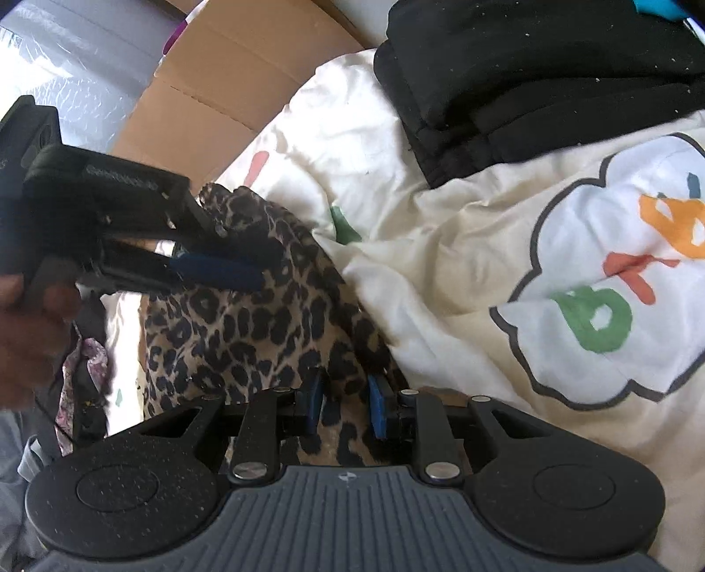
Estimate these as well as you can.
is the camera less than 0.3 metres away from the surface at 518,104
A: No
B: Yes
B
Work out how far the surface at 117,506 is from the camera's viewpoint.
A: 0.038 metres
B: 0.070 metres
A
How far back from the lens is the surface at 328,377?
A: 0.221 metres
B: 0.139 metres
B
